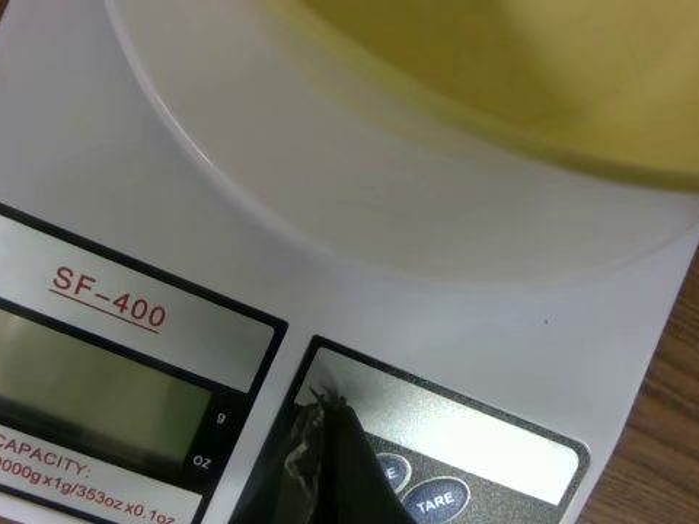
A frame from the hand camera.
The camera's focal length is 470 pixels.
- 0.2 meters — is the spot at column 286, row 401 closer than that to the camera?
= Yep.
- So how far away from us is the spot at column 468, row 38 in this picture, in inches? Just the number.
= 3.3
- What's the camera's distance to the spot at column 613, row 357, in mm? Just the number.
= 105
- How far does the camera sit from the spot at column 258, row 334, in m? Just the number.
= 0.095
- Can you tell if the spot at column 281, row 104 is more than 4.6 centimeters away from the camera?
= Yep.
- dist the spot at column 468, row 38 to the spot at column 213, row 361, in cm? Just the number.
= 7.8
